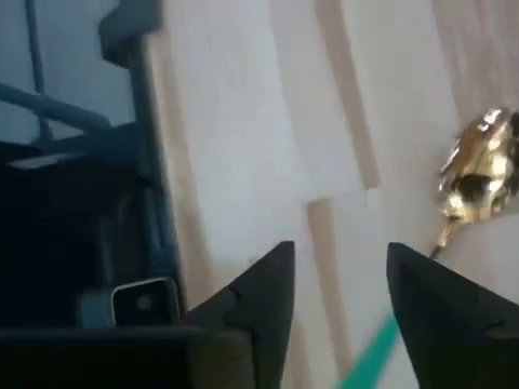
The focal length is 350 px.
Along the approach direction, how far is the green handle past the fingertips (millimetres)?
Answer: 40mm
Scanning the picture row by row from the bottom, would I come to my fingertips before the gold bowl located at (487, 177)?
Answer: yes
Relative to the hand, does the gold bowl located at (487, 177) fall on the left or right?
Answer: right
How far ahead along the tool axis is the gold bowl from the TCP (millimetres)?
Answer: 51mm
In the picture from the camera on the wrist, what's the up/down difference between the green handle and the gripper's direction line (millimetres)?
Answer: down by 79mm
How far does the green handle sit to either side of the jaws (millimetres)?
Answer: right by 24mm
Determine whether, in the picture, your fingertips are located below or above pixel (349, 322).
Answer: above
